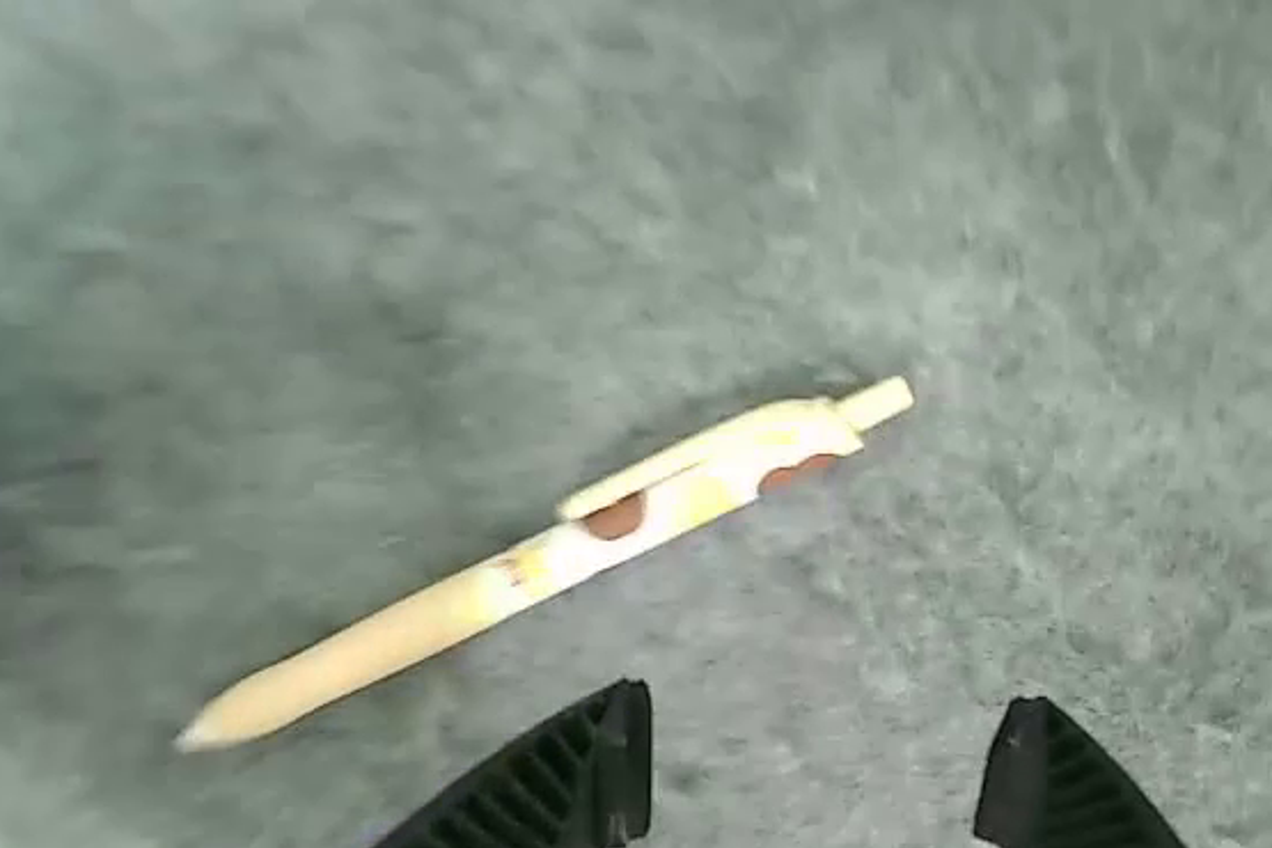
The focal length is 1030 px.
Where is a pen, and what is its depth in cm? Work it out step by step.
Position in the image: (560, 553)
Edge pixels: (183, 729), (903, 380)
Span in the image = sqrt((903 - 183)^2 + (729 - 380)^2) = 800 px
Physical span: about 15.2 cm
Depth = focal length * physical span / span in the image = 1030 * 15.2 / 800 = 19.6 cm
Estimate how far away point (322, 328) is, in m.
0.171
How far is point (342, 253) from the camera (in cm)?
16.6
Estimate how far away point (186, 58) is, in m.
0.156
